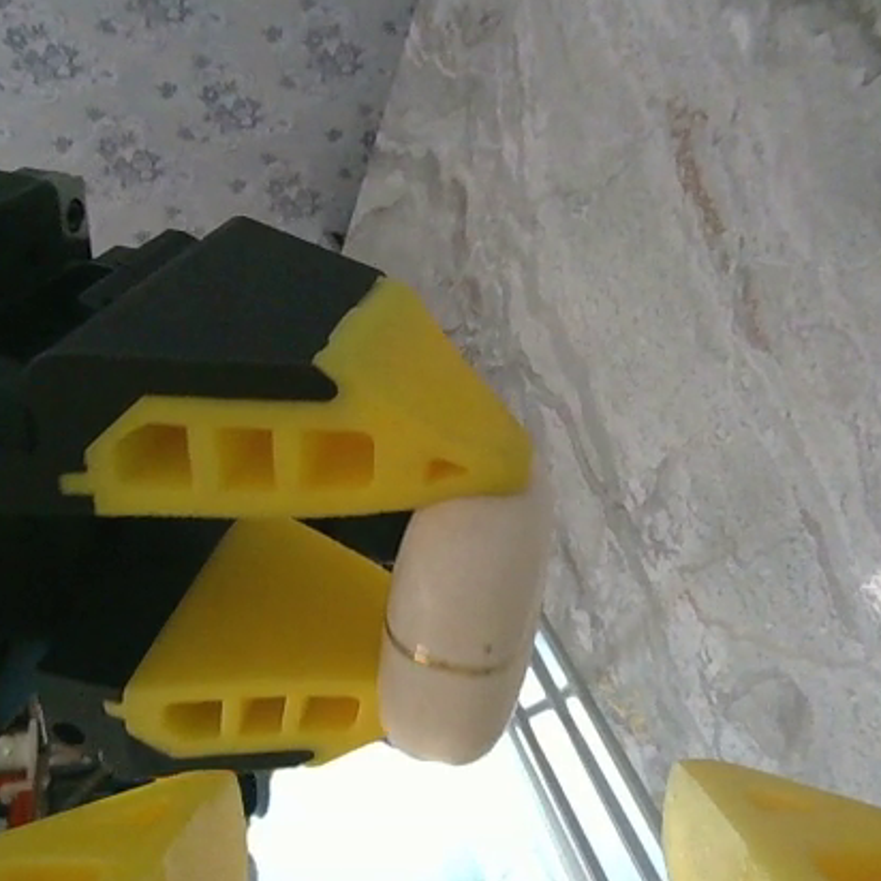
Question: Does the earbud @ (469, 578) measure wider than 10 millimetres across? True or false?
Answer: true

